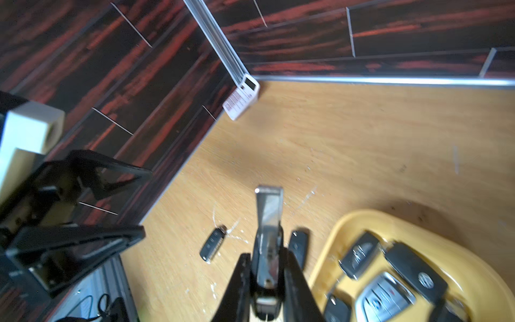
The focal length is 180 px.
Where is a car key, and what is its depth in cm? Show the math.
Position in the image: (414, 270)
Opposite edges: (407, 282), (425, 262)
Span in pixels = sqrt((425 - 407)^2 + (282 - 262)^2) = 27 px
True span ≈ 3.3 cm
Depth = focal length * true span / span in pixels = 180 * 3.3 / 27 = 22.0 cm
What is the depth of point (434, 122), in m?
0.326
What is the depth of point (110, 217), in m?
0.583
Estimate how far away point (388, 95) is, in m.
0.397
